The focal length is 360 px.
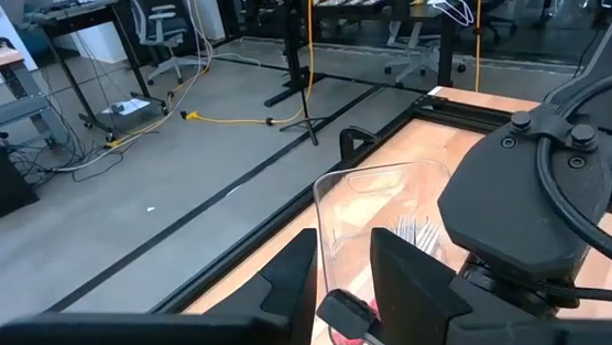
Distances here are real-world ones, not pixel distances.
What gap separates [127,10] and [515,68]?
3562mm

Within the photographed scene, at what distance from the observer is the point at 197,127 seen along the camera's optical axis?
2.958 meters

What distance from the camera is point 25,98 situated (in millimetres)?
2444

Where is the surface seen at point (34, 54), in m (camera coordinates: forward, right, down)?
(4.046, -3.074, -1.334)

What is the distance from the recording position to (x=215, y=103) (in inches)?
131.25

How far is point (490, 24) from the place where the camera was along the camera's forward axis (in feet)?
11.525

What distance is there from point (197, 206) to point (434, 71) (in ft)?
7.475

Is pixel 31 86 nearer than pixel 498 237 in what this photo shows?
No

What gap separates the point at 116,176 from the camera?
97.77 inches

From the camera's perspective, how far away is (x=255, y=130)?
2.763 meters

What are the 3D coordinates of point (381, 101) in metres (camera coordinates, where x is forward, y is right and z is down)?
(2.832, 0.597, -0.558)

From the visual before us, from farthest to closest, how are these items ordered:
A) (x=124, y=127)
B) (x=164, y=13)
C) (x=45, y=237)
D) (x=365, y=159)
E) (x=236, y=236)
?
(x=164, y=13)
(x=124, y=127)
(x=45, y=237)
(x=236, y=236)
(x=365, y=159)

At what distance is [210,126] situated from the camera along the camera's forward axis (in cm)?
293.9

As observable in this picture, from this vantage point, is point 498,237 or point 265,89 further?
point 265,89

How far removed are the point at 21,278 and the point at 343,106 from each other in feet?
7.599

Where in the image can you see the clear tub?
(378, 214)

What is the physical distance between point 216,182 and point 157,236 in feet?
1.653

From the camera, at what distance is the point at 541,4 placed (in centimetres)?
344.9
